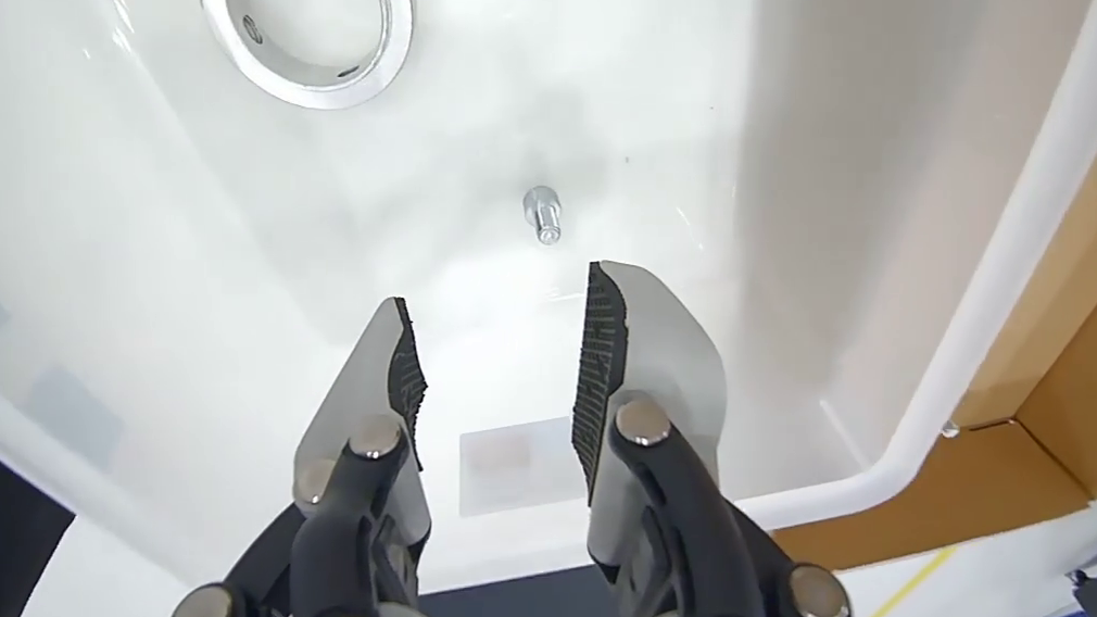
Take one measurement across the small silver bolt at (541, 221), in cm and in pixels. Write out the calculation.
Actual size ≈ 1.9 cm
Endpoints: (541, 186), (541, 242)
Size in the image = 242 - 186 = 56 px
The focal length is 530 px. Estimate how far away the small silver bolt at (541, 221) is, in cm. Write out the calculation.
Distance from the camera = focal length × actual size / size in the image = 530 × 1.9 / 56 = 18.0 cm
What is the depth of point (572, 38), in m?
0.149
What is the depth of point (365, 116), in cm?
15.6
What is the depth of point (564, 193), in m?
0.182
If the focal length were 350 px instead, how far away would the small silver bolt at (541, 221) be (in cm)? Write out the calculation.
Distance from the camera = focal length × actual size / size in the image = 350 × 1.9 / 56 = 11.9 cm
